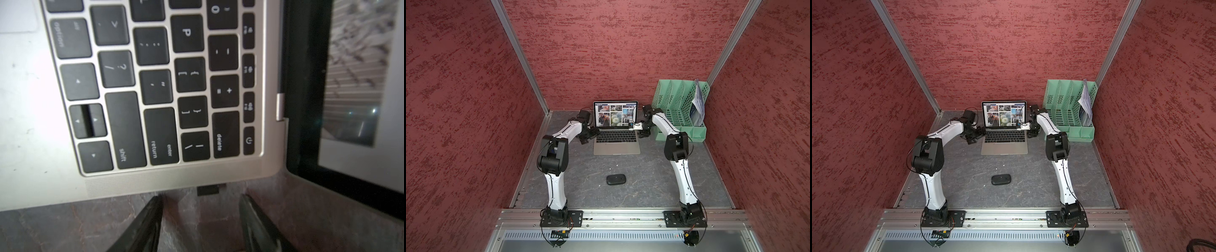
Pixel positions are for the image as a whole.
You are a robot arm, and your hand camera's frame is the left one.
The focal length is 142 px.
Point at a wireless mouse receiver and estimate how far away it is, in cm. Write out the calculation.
Pixel: (208, 190)
Opposite edges: (196, 191), (219, 189)
Apparent size = sqrt((219 - 196)^2 + (191 - 189)^2) = 23 px
Real size: about 1.5 cm
Distance = focal length * real size / apparent size = 142 * 1.5 / 23 = 9.3 cm
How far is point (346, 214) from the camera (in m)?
0.116
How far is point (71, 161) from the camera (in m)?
0.078
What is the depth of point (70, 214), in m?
0.092
